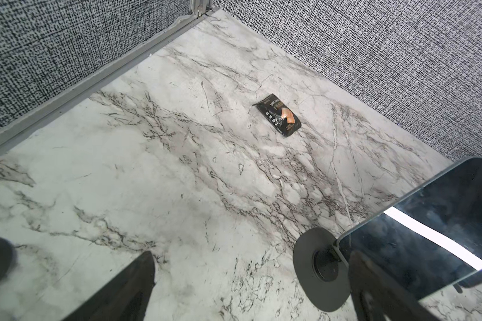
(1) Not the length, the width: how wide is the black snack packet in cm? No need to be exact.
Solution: 4 cm
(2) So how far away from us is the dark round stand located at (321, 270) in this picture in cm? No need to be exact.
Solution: 23 cm
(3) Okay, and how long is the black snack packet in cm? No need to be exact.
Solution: 7 cm
